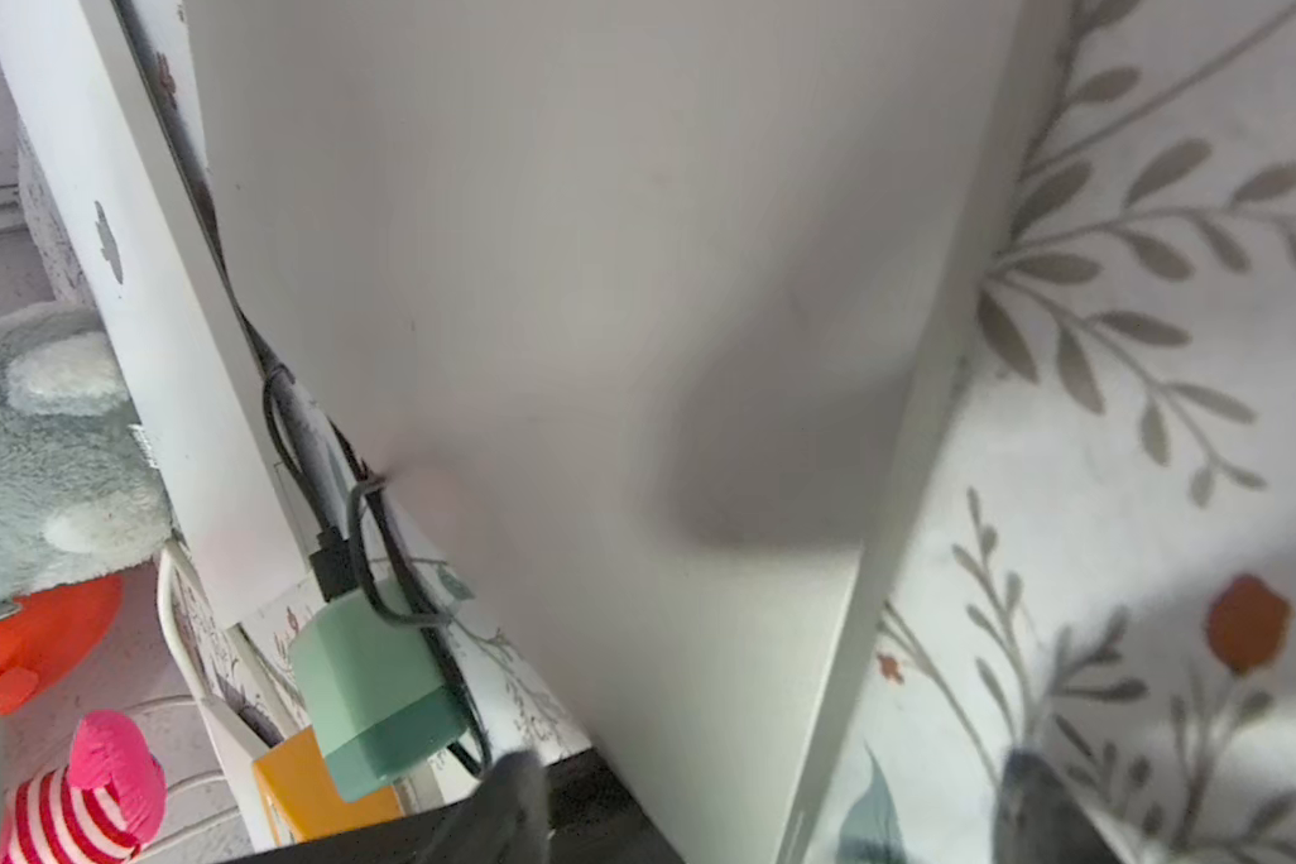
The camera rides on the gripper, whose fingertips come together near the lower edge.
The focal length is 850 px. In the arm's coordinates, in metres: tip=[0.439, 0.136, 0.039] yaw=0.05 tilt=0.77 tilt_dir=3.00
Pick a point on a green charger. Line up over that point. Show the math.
Green charger: at (388, 716)
Going straight down, the gripper lands at: (906, 687)
Offset right in the picture ≈ -0.147 m
Offset up in the picture ≈ -0.086 m
Picture right, in the arm's axes = (cos(yaw), sin(yaw)) = (cos(0.05), sin(0.05)) = (0.999, 0.050)
Picture up, in the arm's axes = (-sin(yaw), cos(yaw)) = (-0.050, 0.999)
Move = offset right · picture right + offset up · picture up = -0.147 · (0.999, 0.050) + (-0.086) · (-0.050, 0.999) = (-0.143, -0.093) m
New position = tip + move = (0.439, 0.136) + (-0.143, -0.093) = (0.296, 0.043) m
Distance to move = √((-0.143)² + (-0.093)²) = 0.171 m
Already lined up (within 0.02 m)? 0.171 ≥ 0.02, so no
